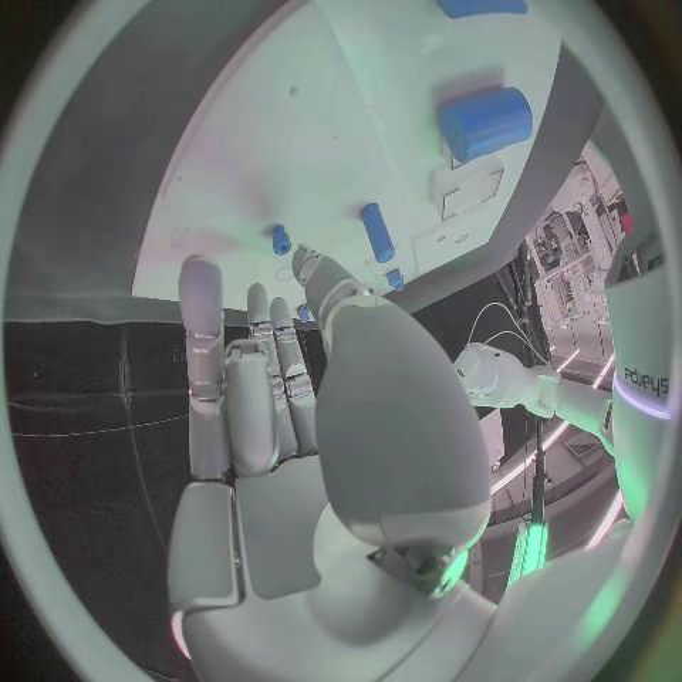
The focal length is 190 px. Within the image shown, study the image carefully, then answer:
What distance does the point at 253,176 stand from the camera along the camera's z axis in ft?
0.318

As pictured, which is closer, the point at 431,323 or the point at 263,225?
the point at 263,225

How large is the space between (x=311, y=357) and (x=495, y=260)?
2.972ft

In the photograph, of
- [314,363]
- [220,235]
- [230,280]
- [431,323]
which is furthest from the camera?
[314,363]

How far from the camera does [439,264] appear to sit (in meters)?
0.334

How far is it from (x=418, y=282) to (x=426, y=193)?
26.1cm

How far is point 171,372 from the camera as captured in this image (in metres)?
0.537

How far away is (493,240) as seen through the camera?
0.293m

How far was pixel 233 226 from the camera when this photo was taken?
124 mm

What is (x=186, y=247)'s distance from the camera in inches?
4.69

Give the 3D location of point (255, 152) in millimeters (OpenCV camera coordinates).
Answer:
(-45, -86, 84)

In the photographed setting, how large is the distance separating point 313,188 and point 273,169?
0.033 m

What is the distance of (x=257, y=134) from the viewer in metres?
0.075

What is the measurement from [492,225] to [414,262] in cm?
15.1

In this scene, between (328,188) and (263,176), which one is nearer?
(263,176)

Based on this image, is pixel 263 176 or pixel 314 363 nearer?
pixel 263 176

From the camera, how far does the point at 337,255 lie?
0.693ft

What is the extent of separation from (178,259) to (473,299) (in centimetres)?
85.7

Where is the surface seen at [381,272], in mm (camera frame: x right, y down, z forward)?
(72, -82, 276)

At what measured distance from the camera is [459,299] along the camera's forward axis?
65.7 centimetres

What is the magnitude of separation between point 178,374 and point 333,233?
2.315 feet

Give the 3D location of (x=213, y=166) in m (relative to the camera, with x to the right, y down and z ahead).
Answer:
(-0.068, -0.079, 0.079)

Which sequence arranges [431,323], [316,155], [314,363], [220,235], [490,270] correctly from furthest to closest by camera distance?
1. [314,363]
2. [431,323]
3. [490,270]
4. [220,235]
5. [316,155]
